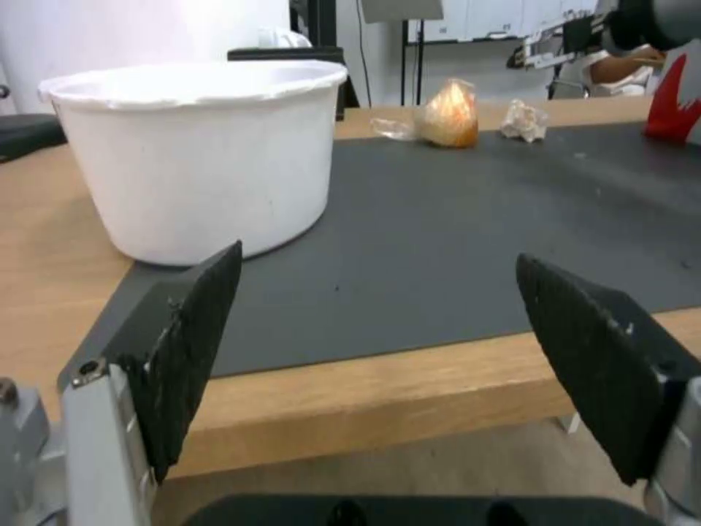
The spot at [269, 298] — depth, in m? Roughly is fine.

0.22m.

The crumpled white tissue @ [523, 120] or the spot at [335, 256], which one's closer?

The spot at [335, 256] is nearer.

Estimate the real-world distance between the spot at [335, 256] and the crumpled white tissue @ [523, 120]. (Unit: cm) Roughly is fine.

Best guess: 39cm.

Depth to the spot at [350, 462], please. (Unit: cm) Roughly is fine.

Estimated at 108cm.

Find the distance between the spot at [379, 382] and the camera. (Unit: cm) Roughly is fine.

Somewhere near 17cm.

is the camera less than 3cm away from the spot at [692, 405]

No

